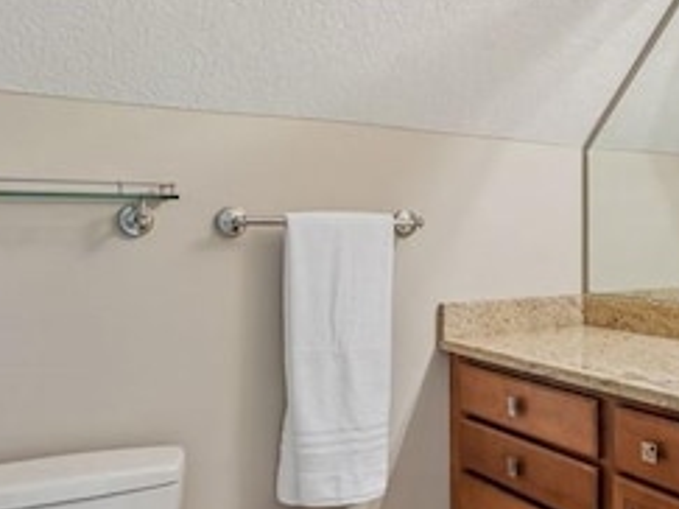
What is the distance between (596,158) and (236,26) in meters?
1.18

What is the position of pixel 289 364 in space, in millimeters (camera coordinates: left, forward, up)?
(100, 1897, -258)

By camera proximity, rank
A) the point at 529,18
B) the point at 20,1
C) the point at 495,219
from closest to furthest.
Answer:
the point at 20,1 → the point at 529,18 → the point at 495,219

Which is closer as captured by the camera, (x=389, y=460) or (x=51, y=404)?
(x=51, y=404)

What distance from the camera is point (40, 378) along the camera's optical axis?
5.81 feet

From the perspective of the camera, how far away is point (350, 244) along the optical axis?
1.90m

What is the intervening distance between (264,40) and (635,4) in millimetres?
972

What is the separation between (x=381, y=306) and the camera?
193 centimetres

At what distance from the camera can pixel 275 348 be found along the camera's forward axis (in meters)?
1.97

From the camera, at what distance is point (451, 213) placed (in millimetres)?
2114

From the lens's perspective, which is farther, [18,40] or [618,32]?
[618,32]

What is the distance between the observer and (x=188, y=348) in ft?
6.18

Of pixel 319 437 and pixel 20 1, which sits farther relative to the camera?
pixel 319 437

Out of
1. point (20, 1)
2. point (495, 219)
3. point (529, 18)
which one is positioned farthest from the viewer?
point (495, 219)

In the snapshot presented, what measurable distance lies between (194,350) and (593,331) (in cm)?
112

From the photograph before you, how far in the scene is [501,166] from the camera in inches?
85.5

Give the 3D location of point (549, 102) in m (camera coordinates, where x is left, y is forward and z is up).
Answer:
(-0.60, 2.08, 0.43)

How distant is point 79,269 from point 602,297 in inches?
56.2

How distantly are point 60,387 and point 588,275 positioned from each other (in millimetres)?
1470

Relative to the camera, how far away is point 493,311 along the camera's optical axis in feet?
7.09

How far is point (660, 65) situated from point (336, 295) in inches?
43.9

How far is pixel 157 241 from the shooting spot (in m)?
1.84

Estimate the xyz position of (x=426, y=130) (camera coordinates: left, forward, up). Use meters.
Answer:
(-0.25, 2.07, 0.34)
